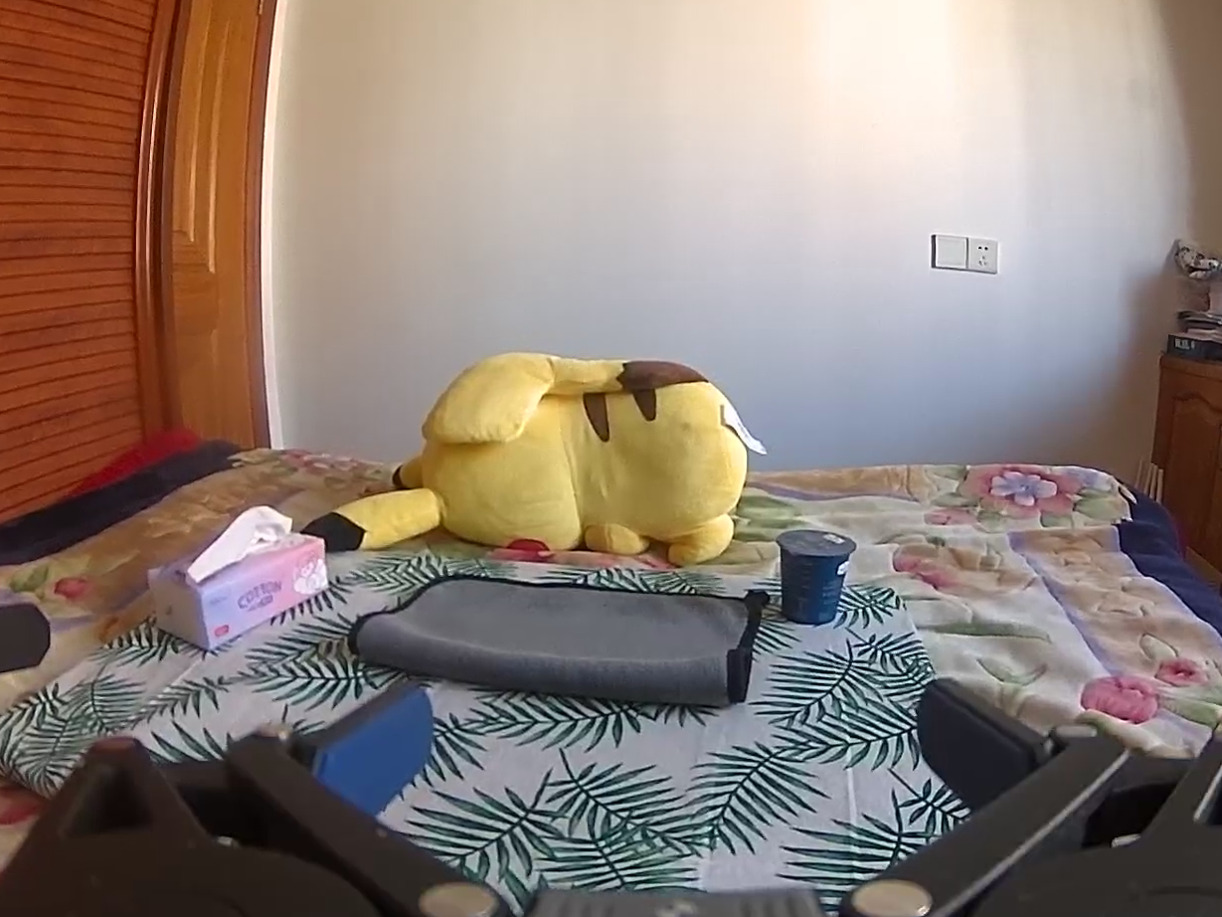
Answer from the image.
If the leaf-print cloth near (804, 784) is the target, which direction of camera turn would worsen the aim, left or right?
Left.

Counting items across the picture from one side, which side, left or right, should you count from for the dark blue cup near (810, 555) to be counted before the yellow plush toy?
Right.

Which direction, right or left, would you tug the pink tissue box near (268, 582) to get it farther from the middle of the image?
Left.

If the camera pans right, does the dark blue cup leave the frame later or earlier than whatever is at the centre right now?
Later.

